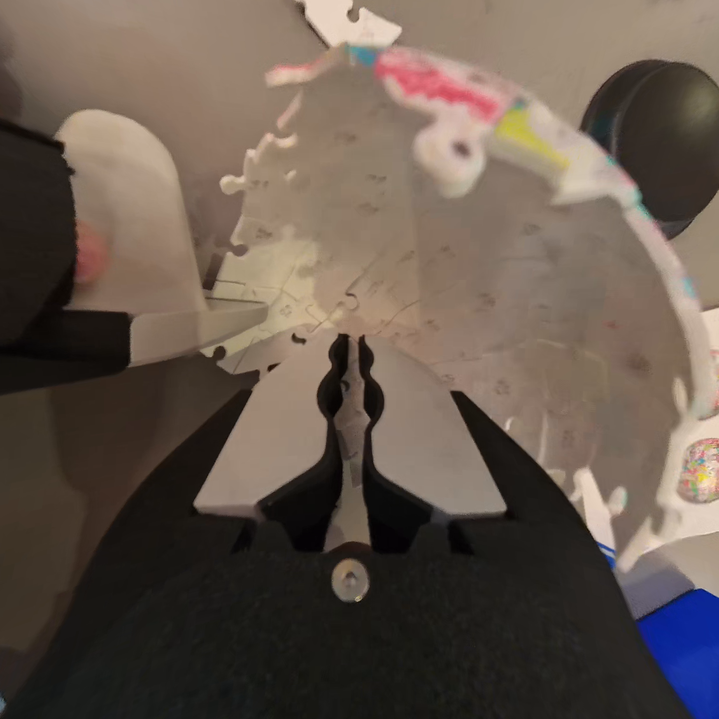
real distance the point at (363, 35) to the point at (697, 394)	17.2 centimetres
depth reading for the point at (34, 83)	11.3 centimetres
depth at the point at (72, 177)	6.9 centimetres
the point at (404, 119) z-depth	6.3 centimetres
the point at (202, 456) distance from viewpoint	7.2 centimetres
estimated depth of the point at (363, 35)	13.4 centimetres
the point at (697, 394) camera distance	5.3 centimetres
